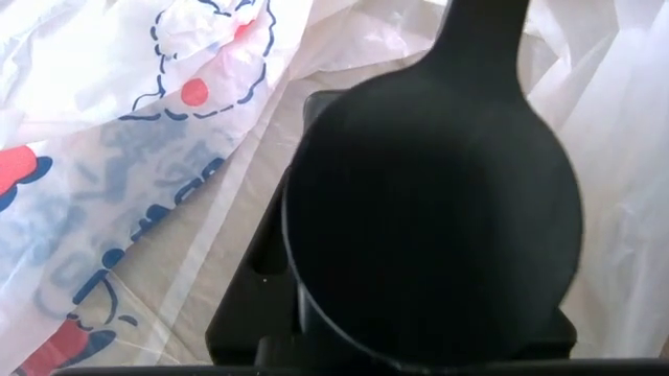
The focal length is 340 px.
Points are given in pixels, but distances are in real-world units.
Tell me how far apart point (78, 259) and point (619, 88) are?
265 mm

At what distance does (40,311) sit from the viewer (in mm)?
142

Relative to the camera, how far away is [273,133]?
18.1cm

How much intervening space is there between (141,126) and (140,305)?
0.08m

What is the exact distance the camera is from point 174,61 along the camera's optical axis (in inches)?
6.28

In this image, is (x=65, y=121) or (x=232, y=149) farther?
(x=232, y=149)

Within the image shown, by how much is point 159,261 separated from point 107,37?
100 millimetres

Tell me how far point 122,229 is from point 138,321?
0.140 ft

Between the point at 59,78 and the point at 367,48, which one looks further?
the point at 367,48

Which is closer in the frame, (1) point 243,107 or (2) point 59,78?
(2) point 59,78

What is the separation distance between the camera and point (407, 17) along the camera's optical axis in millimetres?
197

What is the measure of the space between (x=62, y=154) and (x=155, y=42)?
0.207ft

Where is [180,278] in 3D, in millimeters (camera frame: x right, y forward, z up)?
(-72, 161, -44)

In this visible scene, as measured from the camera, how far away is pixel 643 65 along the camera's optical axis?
0.17m

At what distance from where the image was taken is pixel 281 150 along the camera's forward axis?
0.592 ft

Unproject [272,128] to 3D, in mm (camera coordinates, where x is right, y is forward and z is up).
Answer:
(-32, 181, 30)

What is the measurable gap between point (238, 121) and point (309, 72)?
0.05 m

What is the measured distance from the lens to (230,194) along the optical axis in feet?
0.57

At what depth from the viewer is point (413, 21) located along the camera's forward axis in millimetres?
197

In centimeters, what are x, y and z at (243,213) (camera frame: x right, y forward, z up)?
(-4.5, 17.2, -1.4)

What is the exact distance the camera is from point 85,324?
0.496 feet
